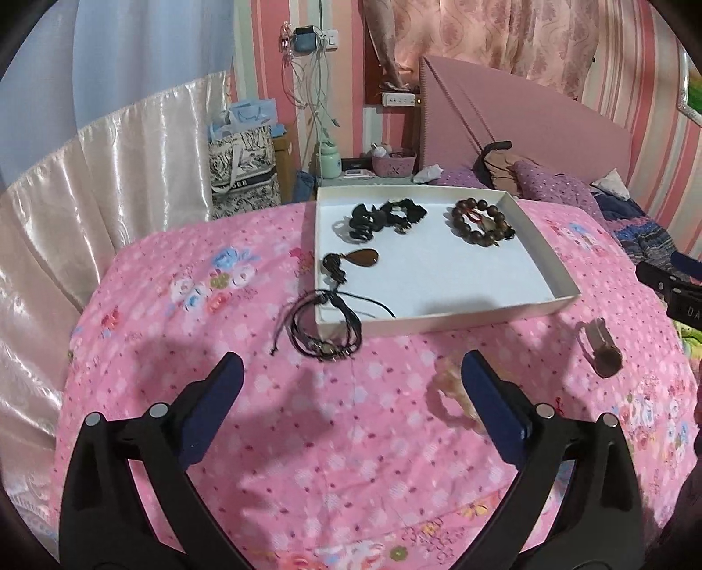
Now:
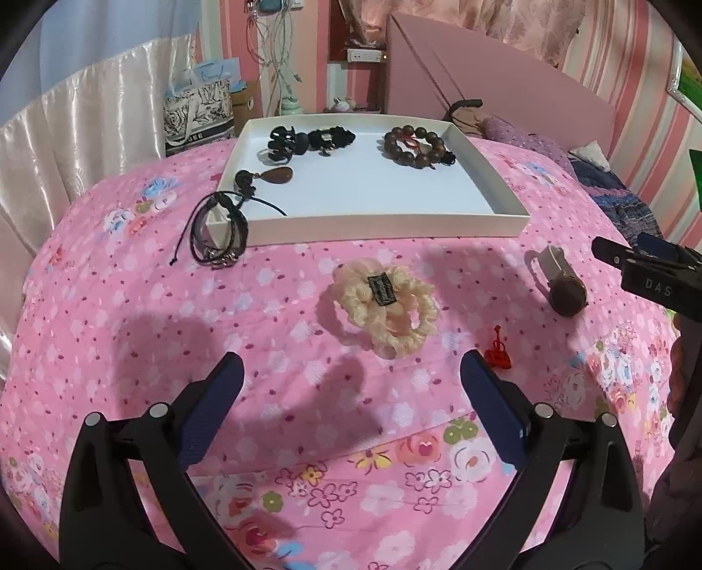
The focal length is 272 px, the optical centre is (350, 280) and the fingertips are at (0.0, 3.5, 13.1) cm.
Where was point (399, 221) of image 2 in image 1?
[485, 314]
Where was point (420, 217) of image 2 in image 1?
[499, 310]
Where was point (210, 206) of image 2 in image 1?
[317, 302]
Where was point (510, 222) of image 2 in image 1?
[565, 301]
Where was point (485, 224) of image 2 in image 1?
[546, 306]
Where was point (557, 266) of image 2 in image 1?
[600, 337]
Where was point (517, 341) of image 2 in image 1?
[570, 406]
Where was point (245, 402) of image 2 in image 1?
[374, 482]
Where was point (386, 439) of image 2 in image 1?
[484, 494]
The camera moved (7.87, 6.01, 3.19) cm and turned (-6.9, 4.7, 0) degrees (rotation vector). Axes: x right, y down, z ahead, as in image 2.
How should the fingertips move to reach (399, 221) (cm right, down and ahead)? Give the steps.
In image 1: (485, 314)
Lens distortion: too large to triangulate
Depth ≈ 24.9 cm
Right of the camera ≈ 4.5 cm
Down from the camera ≈ -5.6 cm
From the fingertips = (right, down, depth) − fingertips = (4.5, -5.6, 24.9) − (0.0, 3.5, 13.1) = (4.5, -9.1, 11.8) cm
Between the fingers? no
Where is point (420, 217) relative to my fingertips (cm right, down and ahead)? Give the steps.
In image 1: (499, 310)
Lens distortion: too large to triangulate
Depth ≈ 24.9 cm
Right of the camera ≈ 6.6 cm
Down from the camera ≈ -6.0 cm
From the fingertips = (right, down, depth) − fingertips = (6.6, -6.0, 24.9) − (0.0, 3.5, 13.1) = (6.6, -9.5, 11.8) cm
Between the fingers? no
